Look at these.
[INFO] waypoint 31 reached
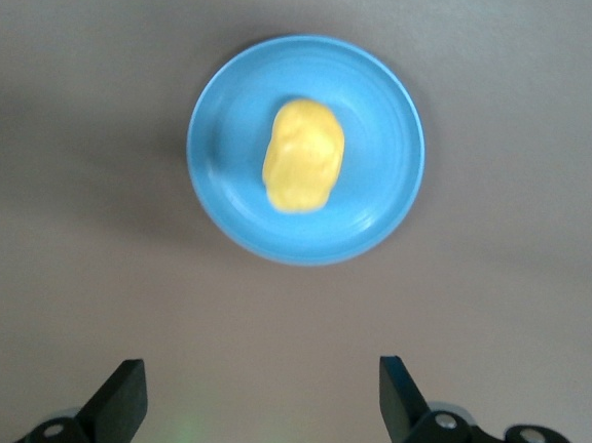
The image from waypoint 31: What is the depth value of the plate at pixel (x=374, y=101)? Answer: Roughly 0.312 meters
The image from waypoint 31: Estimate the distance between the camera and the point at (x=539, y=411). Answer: Roughly 0.450 meters
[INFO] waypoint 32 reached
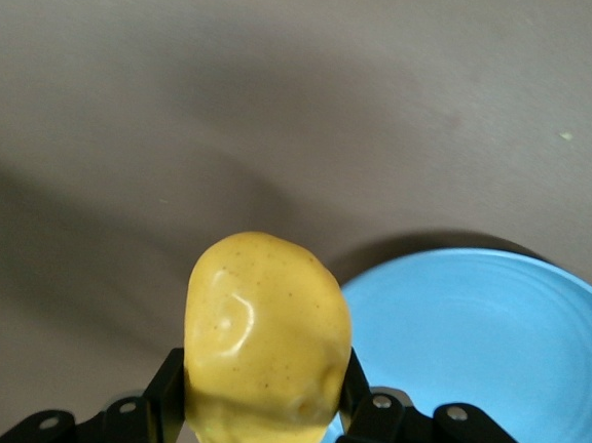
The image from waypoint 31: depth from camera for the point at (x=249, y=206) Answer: Roughly 0.366 meters
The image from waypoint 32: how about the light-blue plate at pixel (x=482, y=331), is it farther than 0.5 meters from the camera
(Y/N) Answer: N
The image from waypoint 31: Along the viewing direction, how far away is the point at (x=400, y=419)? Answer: Roughly 0.122 meters
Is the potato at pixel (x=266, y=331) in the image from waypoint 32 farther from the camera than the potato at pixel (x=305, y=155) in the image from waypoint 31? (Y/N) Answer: N
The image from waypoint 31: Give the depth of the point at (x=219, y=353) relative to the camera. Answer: Roughly 0.468 meters
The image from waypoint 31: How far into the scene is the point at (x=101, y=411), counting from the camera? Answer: Roughly 0.113 meters
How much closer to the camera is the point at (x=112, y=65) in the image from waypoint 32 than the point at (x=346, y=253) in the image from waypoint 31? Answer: 0.138 meters
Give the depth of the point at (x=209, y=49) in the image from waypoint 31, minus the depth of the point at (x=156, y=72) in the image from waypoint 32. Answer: 0.091 meters
